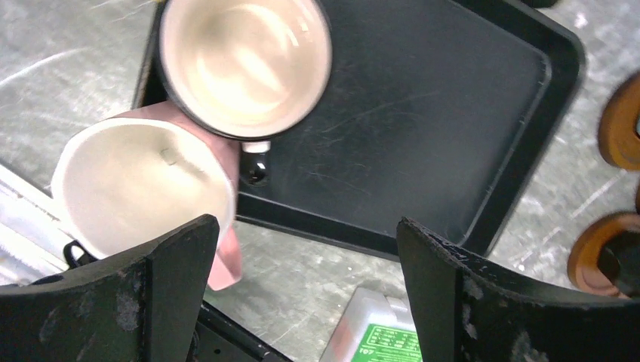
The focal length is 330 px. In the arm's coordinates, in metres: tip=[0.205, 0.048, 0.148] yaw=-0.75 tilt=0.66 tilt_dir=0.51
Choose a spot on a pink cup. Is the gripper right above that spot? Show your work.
Pink cup: at (139, 182)
Going straight down, the gripper lands at: (275, 161)
Error right in the picture ≈ -0.083 m
Error up in the picture ≈ 0.009 m (measured in the arm's xy plane; from this camera angle, the point appears below the landing spot)
Picture right, in the arm's axes = (cos(yaw), sin(yaw)) = (cos(-0.75), sin(-0.75)) = (0.732, -0.682)
Picture up, in the arm's axes = (-sin(yaw), cos(yaw)) = (0.682, 0.732)
Move = error right × picture right + error up × picture up = -0.083 × (0.732, -0.682) + 0.009 × (0.682, 0.732) = (-0.055, 0.063) m
New position = tip + move = (0.205, 0.048) + (-0.055, 0.063) = (0.150, 0.111) m
Distance to move = √((-0.055)² + 0.063²) = 0.084 m
Lined up (within 0.02 m)? 0.084 ≥ 0.02, so no
